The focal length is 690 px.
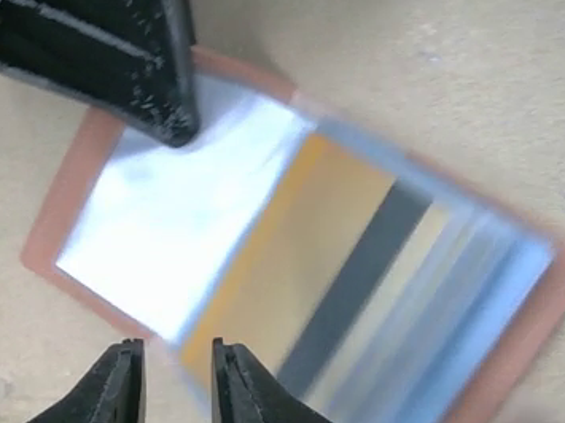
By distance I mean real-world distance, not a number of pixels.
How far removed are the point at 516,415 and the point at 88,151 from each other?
0.550 feet

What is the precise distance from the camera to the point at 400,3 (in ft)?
0.717

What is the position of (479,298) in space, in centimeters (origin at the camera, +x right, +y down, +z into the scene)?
(5.5, 2.5, 20.7)

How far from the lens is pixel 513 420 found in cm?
20.3

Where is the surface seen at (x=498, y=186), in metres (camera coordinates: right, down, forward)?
(0.061, -0.007, 0.207)

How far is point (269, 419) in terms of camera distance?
0.095 metres

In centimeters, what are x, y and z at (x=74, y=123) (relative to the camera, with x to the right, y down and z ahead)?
(-8.1, -3.4, 25.8)

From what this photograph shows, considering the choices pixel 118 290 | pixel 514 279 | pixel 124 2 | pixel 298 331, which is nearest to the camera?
pixel 124 2

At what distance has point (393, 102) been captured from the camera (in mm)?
218

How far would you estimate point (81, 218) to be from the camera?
255 millimetres

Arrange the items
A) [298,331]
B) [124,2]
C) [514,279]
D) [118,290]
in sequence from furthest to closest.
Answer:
[118,290] → [298,331] → [514,279] → [124,2]

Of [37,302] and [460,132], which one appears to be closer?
[460,132]

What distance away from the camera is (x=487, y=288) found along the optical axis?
20.7 cm

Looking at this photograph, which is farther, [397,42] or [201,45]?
[201,45]

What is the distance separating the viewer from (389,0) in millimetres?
220

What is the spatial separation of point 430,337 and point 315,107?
79 mm

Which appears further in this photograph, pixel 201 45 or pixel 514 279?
pixel 201 45

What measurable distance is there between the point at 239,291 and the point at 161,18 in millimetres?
94

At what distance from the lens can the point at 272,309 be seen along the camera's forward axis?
0.747ft

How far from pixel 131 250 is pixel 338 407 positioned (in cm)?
9.0

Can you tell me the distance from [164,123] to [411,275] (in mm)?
89

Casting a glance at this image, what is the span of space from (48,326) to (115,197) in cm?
5.8

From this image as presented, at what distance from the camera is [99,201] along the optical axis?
252mm
